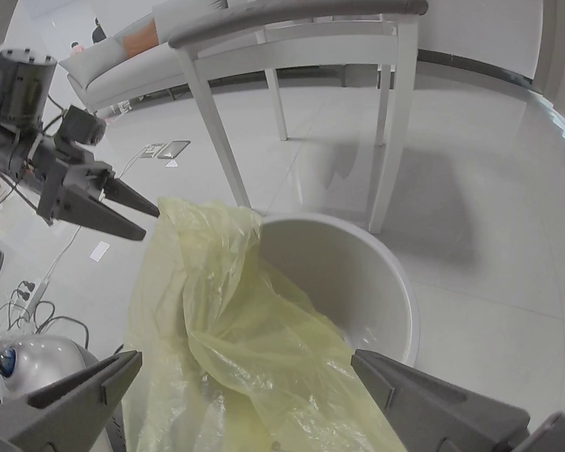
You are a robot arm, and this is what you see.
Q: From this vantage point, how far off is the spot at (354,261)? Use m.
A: 0.246m
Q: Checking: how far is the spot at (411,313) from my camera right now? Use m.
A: 0.173m
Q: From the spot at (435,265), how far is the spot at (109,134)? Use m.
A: 2.093m
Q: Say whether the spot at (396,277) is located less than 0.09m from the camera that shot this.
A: no
